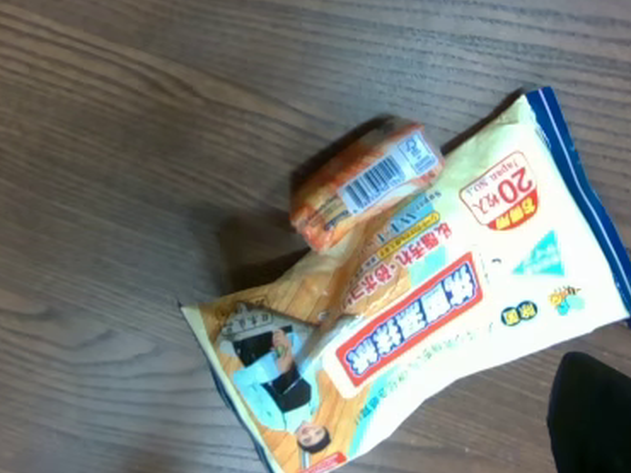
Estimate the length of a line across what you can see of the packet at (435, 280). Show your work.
Real span ≈ 22.0 cm
Opposite edges: (219, 392), (595, 198)
Span in pixels = √((595 - 219)² + (392 - 198)²) = 423 px
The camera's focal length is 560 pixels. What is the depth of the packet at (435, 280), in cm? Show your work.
Depth = focal length · real span / span in pixels = 560 · 22.0 / 423 = 29.1 cm
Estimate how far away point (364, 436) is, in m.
0.30
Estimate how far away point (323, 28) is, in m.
0.29
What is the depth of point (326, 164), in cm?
28.6
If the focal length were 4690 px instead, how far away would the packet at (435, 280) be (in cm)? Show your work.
Depth = focal length · real span / span in pixels = 4690 · 22.0 / 423 = 243.9 cm
